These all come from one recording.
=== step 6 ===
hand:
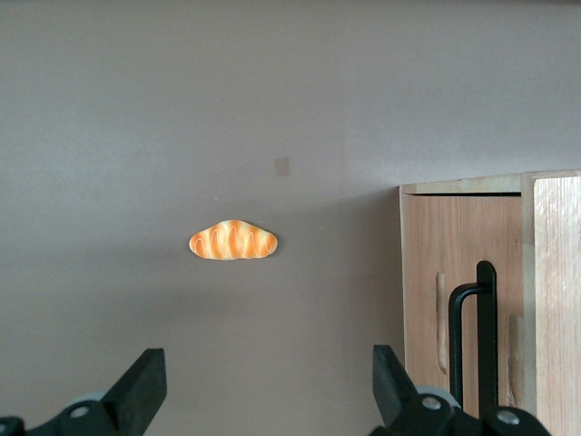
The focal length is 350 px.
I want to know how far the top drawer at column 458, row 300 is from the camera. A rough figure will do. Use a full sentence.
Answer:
The camera sees the top drawer at column 458, row 300 at a depth of 12 inches.
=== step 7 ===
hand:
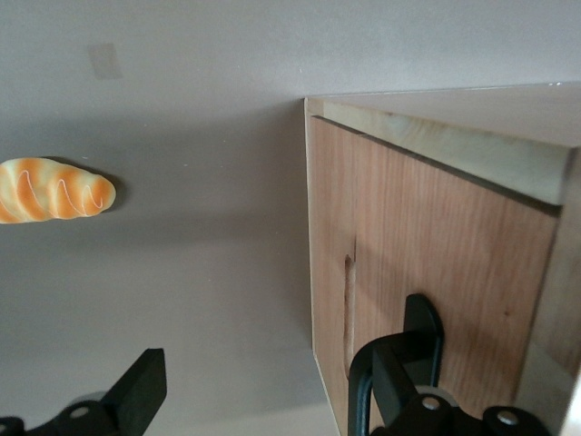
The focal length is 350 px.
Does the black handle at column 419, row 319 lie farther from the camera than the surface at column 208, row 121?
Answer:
no
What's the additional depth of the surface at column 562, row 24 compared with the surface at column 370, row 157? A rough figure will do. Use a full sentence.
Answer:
Depth-wise, the surface at column 562, row 24 exceeds the surface at column 370, row 157 by 7 inches.
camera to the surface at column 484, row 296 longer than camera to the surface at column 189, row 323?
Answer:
no
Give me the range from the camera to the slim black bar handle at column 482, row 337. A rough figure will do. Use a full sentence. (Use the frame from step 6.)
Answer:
The z-distance from the camera to the slim black bar handle at column 482, row 337 is 13 inches.
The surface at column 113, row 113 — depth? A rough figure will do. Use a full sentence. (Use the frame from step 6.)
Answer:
Along the camera's viewing axis, the surface at column 113, row 113 is 22 inches out.
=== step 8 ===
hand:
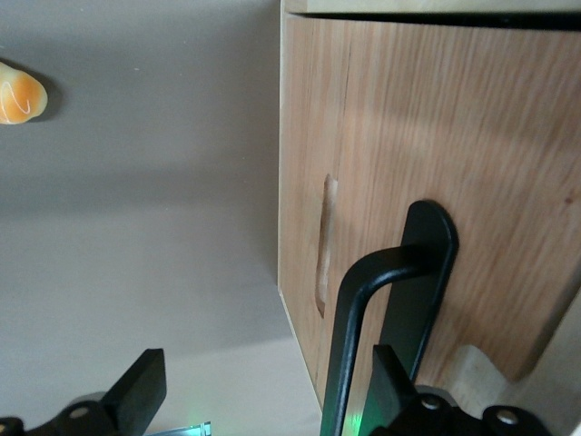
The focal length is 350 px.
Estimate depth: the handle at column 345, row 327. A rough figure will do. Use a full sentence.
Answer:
Seen from the camera, the handle at column 345, row 327 lies at a depth of 6 inches.
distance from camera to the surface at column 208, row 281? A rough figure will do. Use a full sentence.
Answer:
The surface at column 208, row 281 lies at roughly 17 inches from the camera.
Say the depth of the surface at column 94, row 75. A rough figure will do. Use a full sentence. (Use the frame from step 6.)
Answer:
Relative to the camera, the surface at column 94, row 75 sits at a depth of 22 inches.
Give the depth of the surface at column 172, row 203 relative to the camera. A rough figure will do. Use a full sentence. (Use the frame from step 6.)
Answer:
The surface at column 172, row 203 sits 22 inches from the camera.
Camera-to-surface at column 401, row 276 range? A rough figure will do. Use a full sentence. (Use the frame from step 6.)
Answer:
The distance from the camera to the surface at column 401, row 276 is 23 inches.
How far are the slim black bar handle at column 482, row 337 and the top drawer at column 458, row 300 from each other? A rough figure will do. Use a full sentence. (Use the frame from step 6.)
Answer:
Taking depth into account, the slim black bar handle at column 482, row 337 and the top drawer at column 458, row 300 are 2 inches apart.
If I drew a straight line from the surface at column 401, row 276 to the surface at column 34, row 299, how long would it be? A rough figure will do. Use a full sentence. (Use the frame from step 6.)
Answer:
The real-world distance between the surface at column 401, row 276 and the surface at column 34, row 299 is approximately 24 inches.
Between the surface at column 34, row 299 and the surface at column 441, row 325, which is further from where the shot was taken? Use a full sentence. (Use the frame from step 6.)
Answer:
Checking the surface at column 441, row 325 against the surface at column 34, row 299, the farther from the camera turns out to be the surface at column 34, row 299.
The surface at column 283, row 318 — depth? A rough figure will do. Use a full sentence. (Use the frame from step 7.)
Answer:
The camera depth at the surface at column 283, row 318 is 18 inches.
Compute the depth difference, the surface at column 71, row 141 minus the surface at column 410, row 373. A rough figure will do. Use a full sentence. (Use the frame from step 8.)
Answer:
Seen from the camera, the surface at column 71, row 141 lies further off than the surface at column 410, row 373 by about 6 inches.
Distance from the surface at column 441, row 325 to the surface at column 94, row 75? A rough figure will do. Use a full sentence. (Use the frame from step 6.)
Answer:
The direct distance between the surface at column 94, row 75 and the surface at column 441, row 325 works out to 24 inches.
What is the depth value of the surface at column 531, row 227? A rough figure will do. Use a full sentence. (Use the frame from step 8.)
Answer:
As far as I can tell, the surface at column 531, row 227 is 4 inches from the camera.
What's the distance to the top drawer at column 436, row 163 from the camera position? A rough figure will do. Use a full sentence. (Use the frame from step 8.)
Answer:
The photo places the top drawer at column 436, row 163 at a depth of 5 inches.
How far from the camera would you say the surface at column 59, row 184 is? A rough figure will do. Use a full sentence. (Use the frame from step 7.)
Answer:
The z-distance from the camera to the surface at column 59, row 184 is 13 inches.
